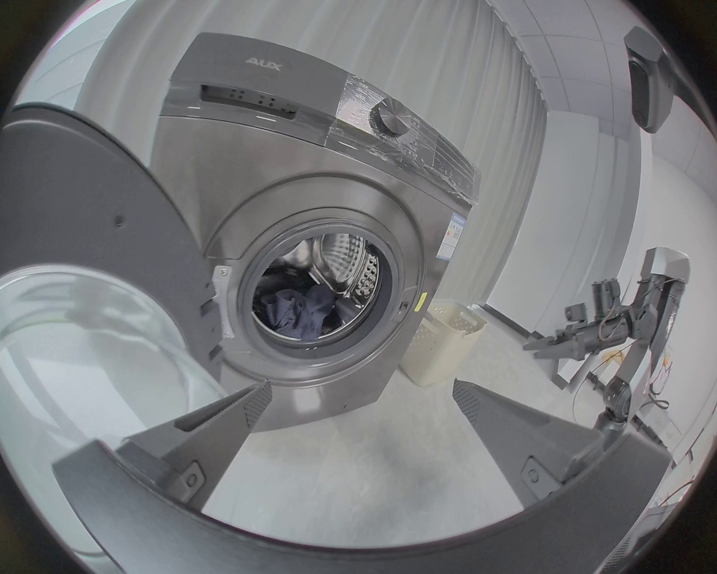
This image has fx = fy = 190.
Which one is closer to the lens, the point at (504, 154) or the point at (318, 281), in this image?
point at (318, 281)
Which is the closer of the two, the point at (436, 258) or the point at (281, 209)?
point at (281, 209)
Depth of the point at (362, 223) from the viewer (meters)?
0.308
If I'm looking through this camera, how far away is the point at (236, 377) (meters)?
0.329
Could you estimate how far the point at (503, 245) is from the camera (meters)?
1.800
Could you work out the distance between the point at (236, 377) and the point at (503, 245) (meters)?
2.446
